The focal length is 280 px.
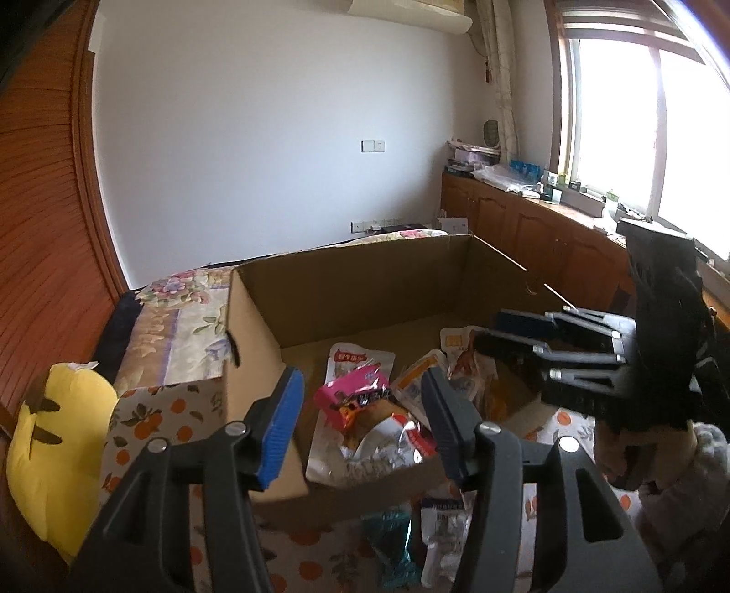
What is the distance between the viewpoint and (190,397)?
27.5cm

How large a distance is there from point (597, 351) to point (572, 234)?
52.59 inches

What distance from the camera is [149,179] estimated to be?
129.3 centimetres

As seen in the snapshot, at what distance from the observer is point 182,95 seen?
109.0cm

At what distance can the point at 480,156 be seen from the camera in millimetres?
1715

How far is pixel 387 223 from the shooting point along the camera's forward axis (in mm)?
2101

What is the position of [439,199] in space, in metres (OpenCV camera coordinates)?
(0.620, -0.847, 2.126)

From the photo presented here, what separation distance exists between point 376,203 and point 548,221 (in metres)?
1.21

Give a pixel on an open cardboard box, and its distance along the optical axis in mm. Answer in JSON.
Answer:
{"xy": [365, 282], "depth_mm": 339}

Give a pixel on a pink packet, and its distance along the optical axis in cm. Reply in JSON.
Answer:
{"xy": [353, 395], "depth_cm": 24.1}

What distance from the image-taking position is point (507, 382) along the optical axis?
0.29m

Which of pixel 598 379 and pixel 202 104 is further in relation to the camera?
pixel 202 104

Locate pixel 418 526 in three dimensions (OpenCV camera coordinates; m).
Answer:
(0.045, 0.183, 0.172)

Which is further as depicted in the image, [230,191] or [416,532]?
[230,191]

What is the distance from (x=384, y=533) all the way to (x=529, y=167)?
205.1 centimetres

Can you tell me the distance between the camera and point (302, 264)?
0.30 meters

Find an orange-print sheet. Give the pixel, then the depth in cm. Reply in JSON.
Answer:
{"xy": [150, 414], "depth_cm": 24.5}

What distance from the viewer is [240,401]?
0.16 metres

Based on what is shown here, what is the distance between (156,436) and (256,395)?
0.17 metres

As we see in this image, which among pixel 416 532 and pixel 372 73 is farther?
pixel 372 73

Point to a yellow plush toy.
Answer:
[54,447]
